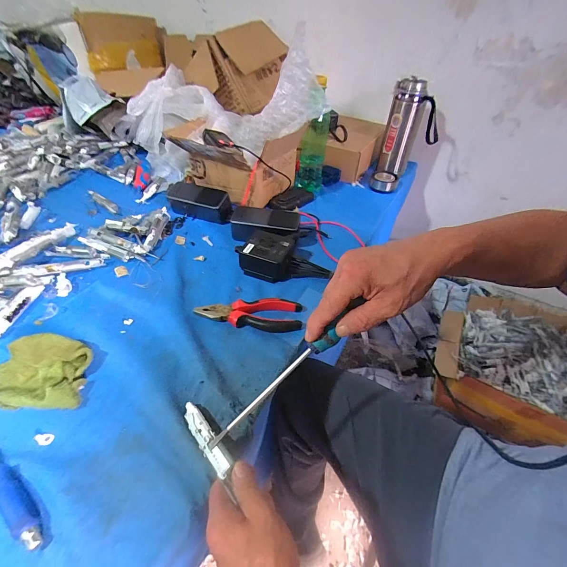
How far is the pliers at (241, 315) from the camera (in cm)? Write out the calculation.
Edge pixels: (193, 311), (301, 311)
Real size across the line of sight ≈ 16.3 cm
Size in pixels = 301 − 193 = 108 px
Focal length ≈ 300 px
Depth = focal length × real size / size in pixels = 300 × 16.3 / 108 = 45.3 cm
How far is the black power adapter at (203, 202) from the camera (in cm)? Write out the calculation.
Edge pixels: (166, 193), (232, 210)
Real size across the line of sight ≈ 14.3 cm
Size in pixels = √((232 − 166)² + (210 − 193)²) = 68 px
Depth = focal length × real size / size in pixels = 300 × 14.3 / 68 = 63.1 cm
